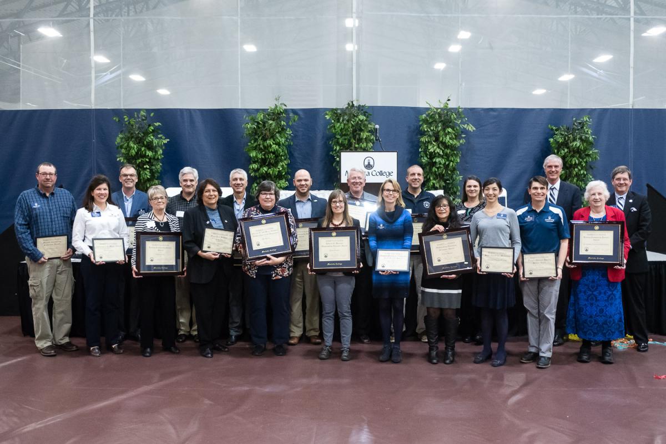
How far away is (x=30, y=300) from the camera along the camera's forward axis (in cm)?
508

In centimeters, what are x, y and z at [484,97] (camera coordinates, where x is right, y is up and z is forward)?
(224, 183, 757)

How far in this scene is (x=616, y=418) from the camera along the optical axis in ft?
9.80

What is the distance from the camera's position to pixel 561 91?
7.57 m

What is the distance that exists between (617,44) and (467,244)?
558 cm

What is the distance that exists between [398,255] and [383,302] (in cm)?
41

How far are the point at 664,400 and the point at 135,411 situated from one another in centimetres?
330

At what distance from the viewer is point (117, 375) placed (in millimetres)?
3807

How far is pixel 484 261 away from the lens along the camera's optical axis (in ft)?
12.9

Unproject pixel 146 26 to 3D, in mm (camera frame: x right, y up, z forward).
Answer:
(-2728, 2862, 7531)

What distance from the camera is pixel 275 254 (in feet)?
13.8

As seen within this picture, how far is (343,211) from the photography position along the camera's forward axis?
4223 mm

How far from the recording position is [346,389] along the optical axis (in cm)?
348

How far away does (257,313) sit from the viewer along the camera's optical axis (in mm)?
4371

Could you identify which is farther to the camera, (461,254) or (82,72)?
(82,72)

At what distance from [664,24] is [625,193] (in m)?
4.58

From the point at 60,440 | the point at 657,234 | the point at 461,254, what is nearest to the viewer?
the point at 60,440

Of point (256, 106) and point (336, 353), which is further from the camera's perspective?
point (256, 106)

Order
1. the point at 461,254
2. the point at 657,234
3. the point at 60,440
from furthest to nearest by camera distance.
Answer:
1. the point at 657,234
2. the point at 461,254
3. the point at 60,440

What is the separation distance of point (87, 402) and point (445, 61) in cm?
647

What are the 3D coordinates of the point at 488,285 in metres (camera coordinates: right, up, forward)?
(1.22, -0.49, 4.02)

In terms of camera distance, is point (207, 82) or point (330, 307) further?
point (207, 82)

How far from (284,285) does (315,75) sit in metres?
4.19
